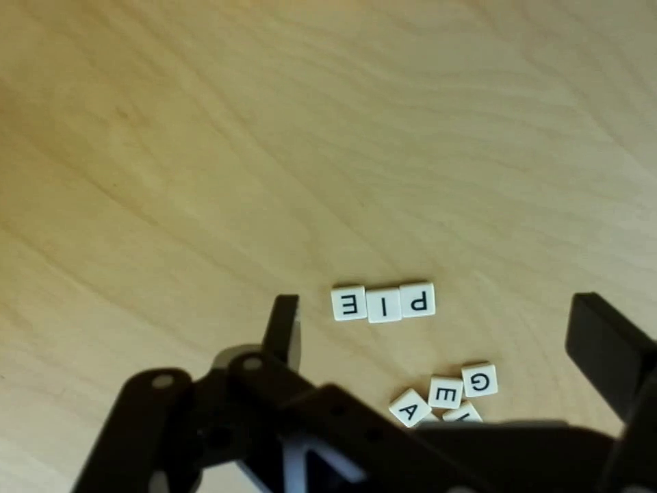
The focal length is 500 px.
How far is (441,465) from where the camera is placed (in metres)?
0.074

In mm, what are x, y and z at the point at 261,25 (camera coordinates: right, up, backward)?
(-32, 106, -244)

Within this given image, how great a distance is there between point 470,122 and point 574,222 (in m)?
0.078

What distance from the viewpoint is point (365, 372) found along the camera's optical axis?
0.293 m

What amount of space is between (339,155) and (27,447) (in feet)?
0.875

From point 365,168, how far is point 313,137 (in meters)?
0.031

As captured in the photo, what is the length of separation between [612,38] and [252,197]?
19.2 cm

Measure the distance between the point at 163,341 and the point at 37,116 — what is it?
0.136 metres

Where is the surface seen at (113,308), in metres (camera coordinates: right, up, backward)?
(-0.122, -0.035, -0.289)

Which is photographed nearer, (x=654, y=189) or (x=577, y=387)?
(x=654, y=189)

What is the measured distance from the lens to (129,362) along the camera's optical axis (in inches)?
11.75

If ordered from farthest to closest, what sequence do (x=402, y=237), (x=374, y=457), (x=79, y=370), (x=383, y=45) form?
1. (x=79, y=370)
2. (x=402, y=237)
3. (x=383, y=45)
4. (x=374, y=457)

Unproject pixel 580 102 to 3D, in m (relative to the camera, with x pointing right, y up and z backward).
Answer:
(0.124, 0.071, -0.245)

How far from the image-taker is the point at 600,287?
0.889 ft

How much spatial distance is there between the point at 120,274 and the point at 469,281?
0.194 metres

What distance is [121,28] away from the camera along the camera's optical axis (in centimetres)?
24.8

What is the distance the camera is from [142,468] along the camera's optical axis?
0.277 feet

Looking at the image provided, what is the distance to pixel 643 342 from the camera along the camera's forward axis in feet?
0.410

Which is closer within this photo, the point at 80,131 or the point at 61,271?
the point at 80,131

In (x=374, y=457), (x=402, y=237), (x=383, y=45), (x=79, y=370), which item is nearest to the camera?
(x=374, y=457)

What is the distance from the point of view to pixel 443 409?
0.971 ft

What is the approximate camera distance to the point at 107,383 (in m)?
0.303

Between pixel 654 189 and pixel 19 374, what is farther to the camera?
pixel 19 374
